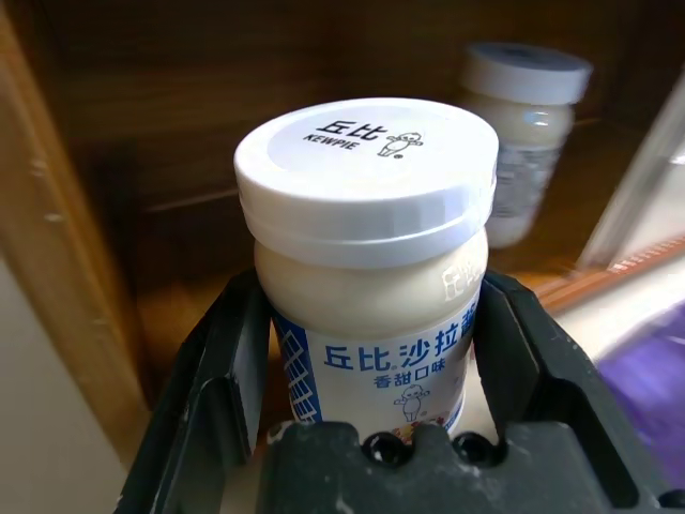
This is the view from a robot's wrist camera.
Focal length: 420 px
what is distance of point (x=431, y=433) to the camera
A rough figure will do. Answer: 6 centimeters.
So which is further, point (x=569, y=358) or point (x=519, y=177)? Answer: Point (x=519, y=177).
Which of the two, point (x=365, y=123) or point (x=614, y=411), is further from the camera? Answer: Point (x=365, y=123).
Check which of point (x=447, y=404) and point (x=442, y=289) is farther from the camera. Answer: Point (x=447, y=404).
